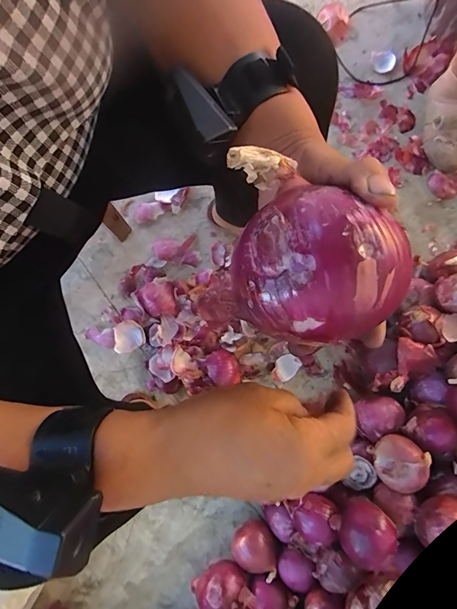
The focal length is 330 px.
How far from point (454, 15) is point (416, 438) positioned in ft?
3.132

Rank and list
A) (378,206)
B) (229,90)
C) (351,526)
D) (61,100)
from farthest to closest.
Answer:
(351,526) > (229,90) > (61,100) > (378,206)

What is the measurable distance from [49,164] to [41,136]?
27mm

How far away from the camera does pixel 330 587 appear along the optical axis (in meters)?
0.547

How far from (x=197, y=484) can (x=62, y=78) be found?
26.7cm

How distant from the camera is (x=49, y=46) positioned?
202 millimetres

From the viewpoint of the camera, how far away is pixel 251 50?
0.253m

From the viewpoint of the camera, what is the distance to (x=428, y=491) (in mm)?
578

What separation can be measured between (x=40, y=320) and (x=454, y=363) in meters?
0.653

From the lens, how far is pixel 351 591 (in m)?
0.524

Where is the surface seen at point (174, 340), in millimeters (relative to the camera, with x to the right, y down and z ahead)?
(-113, 75, 703)

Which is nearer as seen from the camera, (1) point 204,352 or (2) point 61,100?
(2) point 61,100

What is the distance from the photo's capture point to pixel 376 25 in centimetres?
87.4

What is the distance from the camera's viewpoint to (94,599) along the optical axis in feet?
2.081

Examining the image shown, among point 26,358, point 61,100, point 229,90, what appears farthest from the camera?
point 26,358

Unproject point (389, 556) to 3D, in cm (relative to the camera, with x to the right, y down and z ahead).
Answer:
(23.9, 37.4, 49.3)

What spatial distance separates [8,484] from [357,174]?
239 mm

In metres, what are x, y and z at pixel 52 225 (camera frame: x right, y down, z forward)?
(-0.137, -0.062, 0.259)

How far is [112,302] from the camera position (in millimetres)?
750

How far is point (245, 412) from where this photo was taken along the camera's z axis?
19.5 centimetres

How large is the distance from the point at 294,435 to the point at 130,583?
68.3 centimetres

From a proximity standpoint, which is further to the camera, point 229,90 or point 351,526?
point 351,526
